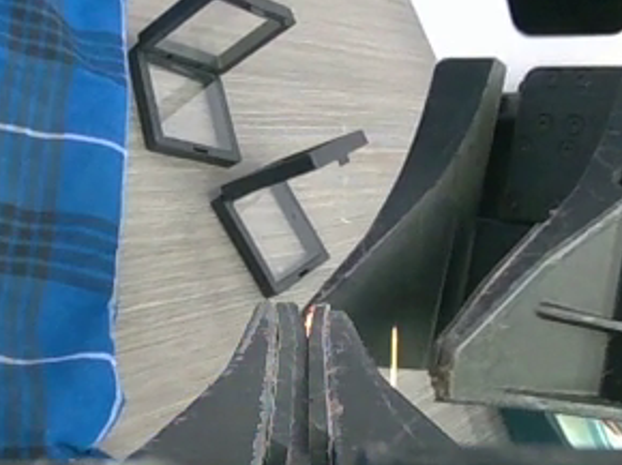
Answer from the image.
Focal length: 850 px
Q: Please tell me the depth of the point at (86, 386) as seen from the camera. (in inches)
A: about 14.0 inches
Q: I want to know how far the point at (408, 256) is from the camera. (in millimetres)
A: about 229 millimetres
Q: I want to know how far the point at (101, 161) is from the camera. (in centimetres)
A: about 42.7 centimetres
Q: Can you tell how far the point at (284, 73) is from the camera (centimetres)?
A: about 63.6 centimetres
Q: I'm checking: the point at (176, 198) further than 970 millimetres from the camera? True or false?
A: false
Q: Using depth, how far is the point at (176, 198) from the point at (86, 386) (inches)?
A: about 6.2 inches
